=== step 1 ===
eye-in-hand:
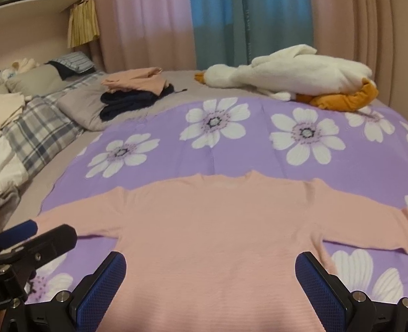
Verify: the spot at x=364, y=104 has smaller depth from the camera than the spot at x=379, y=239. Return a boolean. false
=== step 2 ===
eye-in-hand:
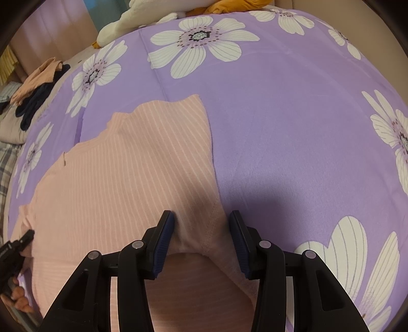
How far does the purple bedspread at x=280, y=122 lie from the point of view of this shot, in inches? Roughly 5.3 inches.
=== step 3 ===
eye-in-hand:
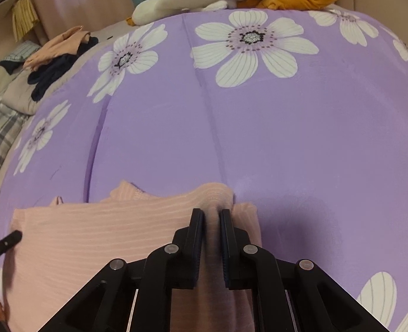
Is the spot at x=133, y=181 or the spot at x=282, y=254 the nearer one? I'd say the spot at x=282, y=254.
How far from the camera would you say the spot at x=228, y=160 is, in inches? About 6.4 inches.
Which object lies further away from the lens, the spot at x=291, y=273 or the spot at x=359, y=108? Looks like the spot at x=359, y=108.
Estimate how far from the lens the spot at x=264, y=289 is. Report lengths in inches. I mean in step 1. I'd estimate 9.1 inches.
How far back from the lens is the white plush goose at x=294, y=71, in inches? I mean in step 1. Maybe 23.9 inches.
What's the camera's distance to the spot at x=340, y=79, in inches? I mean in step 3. That's 7.1 inches.
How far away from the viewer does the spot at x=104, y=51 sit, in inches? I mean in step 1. It's about 53.5 inches away.
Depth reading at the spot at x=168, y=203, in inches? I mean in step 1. 16.0 inches from the camera.
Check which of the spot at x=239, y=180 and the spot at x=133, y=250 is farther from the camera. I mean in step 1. Probably the spot at x=239, y=180.
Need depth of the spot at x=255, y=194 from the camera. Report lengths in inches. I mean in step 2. Roughly 4.4 inches from the viewpoint.
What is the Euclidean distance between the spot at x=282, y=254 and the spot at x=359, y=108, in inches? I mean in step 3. That's roughly 7.5 inches.
